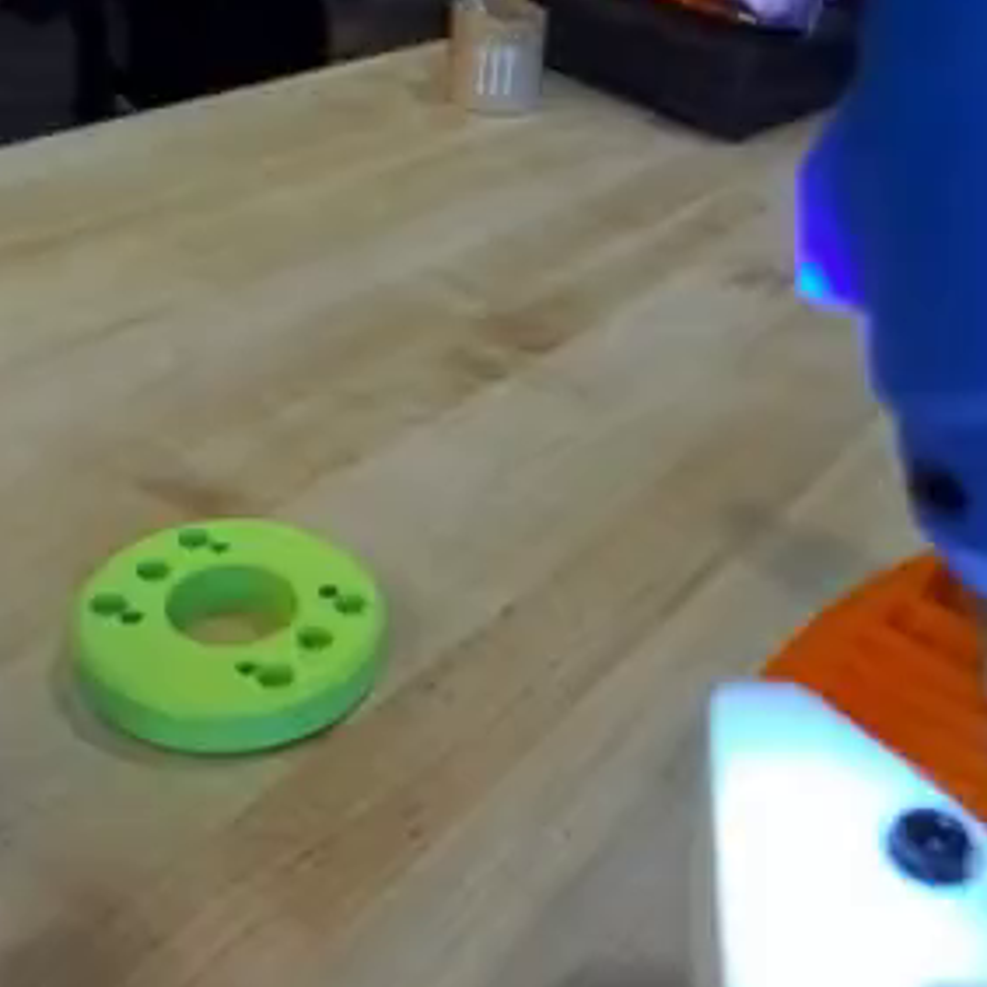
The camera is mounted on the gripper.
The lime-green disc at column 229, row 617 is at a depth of 0.397 m.
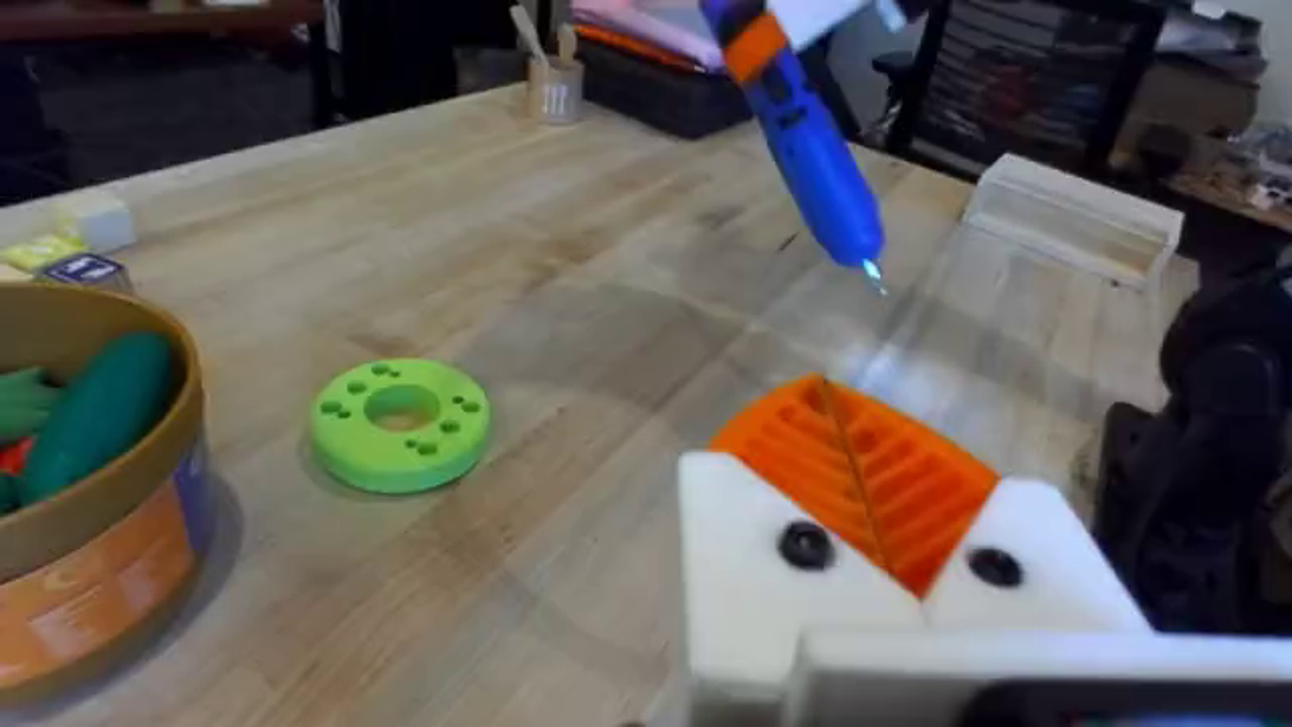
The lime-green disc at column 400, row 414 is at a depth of 0.397 m.
